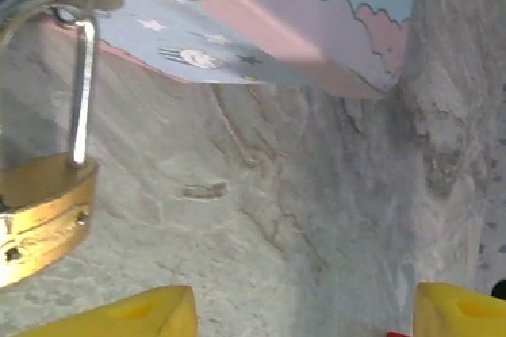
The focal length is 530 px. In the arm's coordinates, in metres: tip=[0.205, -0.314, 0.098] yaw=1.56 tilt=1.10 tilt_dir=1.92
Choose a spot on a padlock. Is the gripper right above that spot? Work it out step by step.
Padlock: at (25, 214)
Going straight down, the gripper lands at: (56, 244)
Gap right in the picture ≈ -0.009 m
Gap up in the picture ≈ 0.011 m
Picture right, in the arm's axes = (cos(yaw), sin(yaw)) = (cos(1.56), sin(1.56)) = (0.011, 1.000)
Picture up, in the arm's axes = (-sin(yaw), cos(yaw)) = (-1.000, 0.011)
Move = gap right * picture right + gap up * picture up = -0.009 * (0.011, 1.000) + 0.011 * (-1.000, 0.011) = (-0.011, -0.009) m
Goal = tip + move = (0.205, -0.314) + (-0.011, -0.009) = (0.194, -0.323) m
Distance to move = sqrt((-0.011)^2 + (-0.009)^2) = 0.014 m
Lined up (within 0.02 m)? 0.014 < 0.02, so yes
